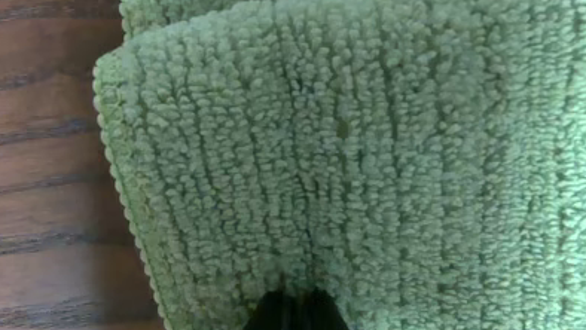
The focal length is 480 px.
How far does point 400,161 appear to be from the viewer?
0.083 m

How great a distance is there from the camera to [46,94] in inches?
3.66

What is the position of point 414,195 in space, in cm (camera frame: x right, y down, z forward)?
(2.1, 0.5, 8.5)

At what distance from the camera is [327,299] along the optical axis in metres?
0.090

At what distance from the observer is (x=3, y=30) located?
0.298 ft

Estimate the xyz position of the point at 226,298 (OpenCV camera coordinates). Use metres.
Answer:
(-0.012, 0.024, 0.090)

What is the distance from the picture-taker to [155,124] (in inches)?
3.20

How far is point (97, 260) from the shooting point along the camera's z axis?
0.099 m

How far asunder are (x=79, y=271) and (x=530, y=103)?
0.091 meters

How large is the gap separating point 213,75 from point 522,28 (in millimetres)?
51

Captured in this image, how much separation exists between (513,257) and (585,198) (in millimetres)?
16

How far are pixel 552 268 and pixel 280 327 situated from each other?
51 mm

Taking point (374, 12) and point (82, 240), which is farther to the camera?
point (82, 240)

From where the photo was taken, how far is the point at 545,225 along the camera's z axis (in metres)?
0.086

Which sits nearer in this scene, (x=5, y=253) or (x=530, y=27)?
(x=530, y=27)

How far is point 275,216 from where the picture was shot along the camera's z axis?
0.086 meters

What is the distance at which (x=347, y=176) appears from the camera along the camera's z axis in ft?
0.275

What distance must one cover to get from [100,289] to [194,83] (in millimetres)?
50

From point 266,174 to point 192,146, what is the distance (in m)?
0.014

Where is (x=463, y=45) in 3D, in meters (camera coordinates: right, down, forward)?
(0.027, -0.019, 0.077)
